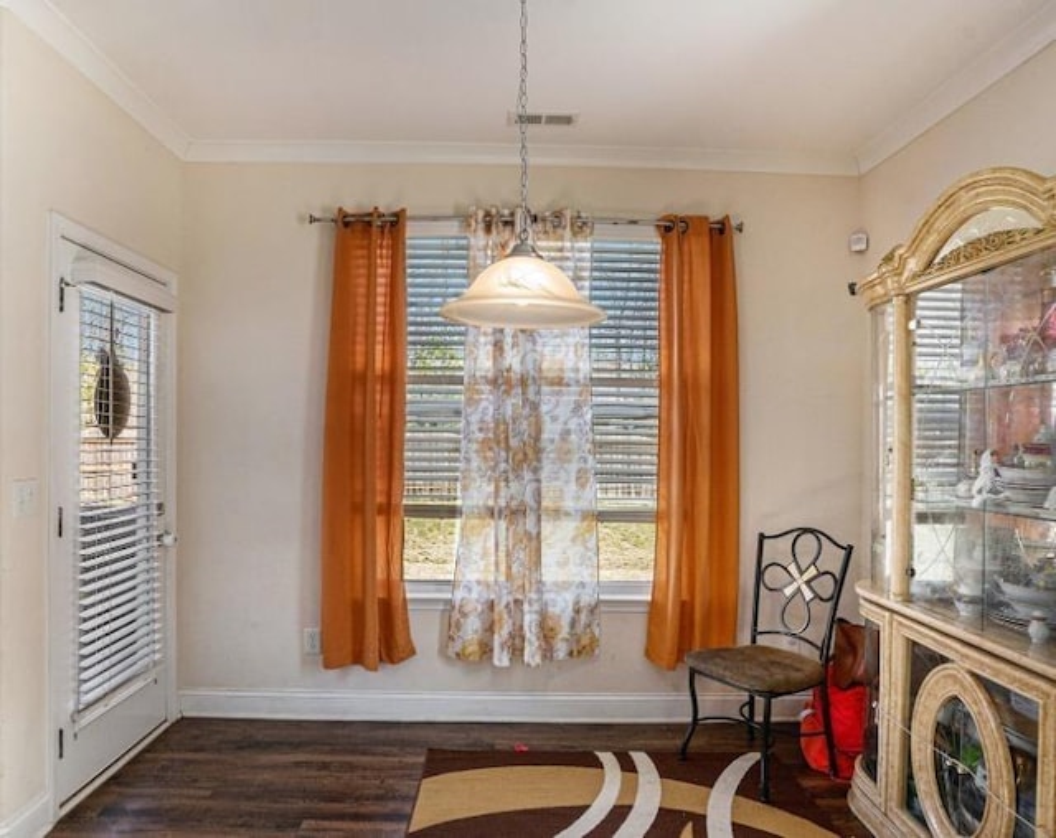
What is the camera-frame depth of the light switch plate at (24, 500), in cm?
231.1
